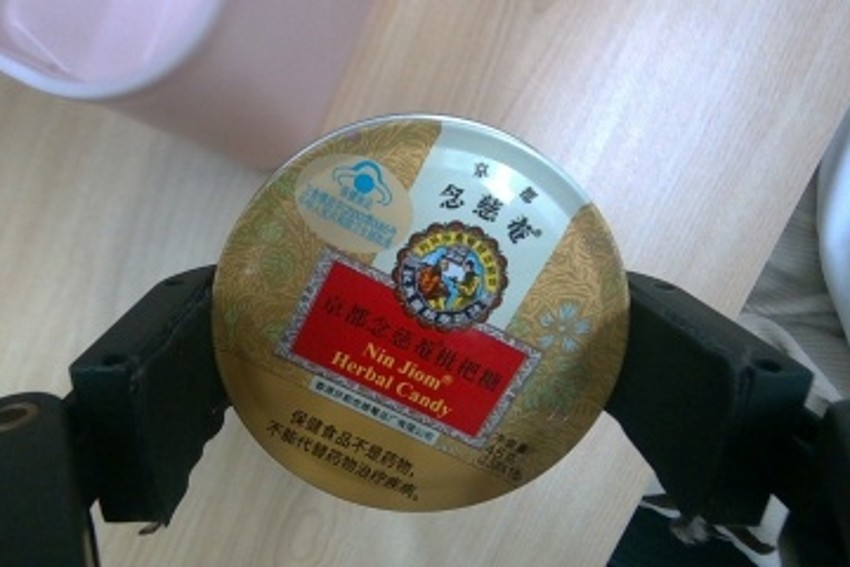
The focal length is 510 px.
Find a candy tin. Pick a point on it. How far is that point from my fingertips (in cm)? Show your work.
Where the fingertips would meet: at (407, 318), depth ≈ 11.4 cm
Candy tin: at (421, 310), depth ≈ 8.3 cm
Ahead = object depth - fingertip depth = 8.3 - 11.4 = -3.1 cm
Right of the fingertips ≈ 0.0 cm
Down from the fingertips ≈ -0.3 cm
Total distance = √(ahead² + right² + down²) = √((-3.1)² + 0.0² + (-0.3)²) = 3.1 cm
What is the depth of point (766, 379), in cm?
6.4
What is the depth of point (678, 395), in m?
0.07
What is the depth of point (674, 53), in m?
0.20
